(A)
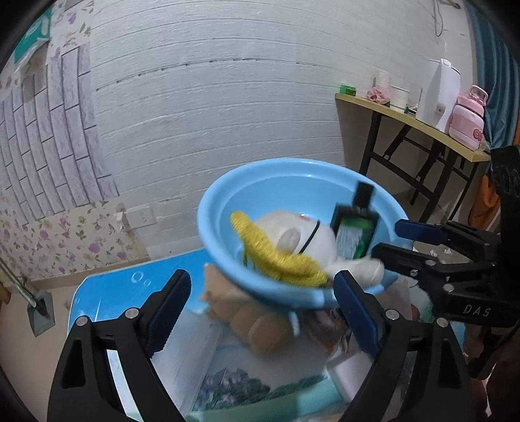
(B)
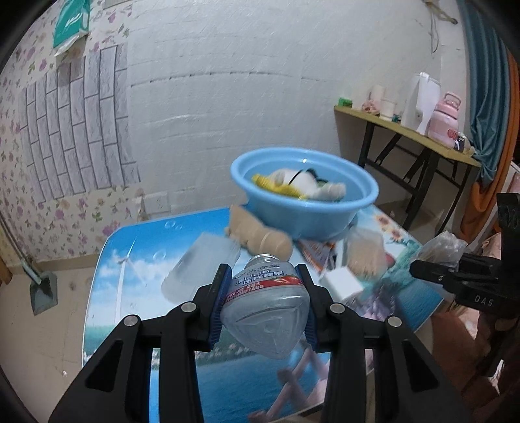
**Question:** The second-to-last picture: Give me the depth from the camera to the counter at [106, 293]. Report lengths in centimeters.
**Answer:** 21.2 cm

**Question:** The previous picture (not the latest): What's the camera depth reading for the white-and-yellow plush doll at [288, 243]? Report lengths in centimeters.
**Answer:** 14.5 cm

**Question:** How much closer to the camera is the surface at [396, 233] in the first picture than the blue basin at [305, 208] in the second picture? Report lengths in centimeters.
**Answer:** 5.6 cm

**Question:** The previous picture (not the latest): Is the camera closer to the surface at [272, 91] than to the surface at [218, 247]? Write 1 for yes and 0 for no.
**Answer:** 0

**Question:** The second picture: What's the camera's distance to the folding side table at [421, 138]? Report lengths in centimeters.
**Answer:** 43.2 cm

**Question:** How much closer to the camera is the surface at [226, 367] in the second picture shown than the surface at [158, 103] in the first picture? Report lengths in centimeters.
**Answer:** 32.5 cm

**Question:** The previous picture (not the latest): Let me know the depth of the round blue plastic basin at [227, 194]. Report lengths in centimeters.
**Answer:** 26.2 cm

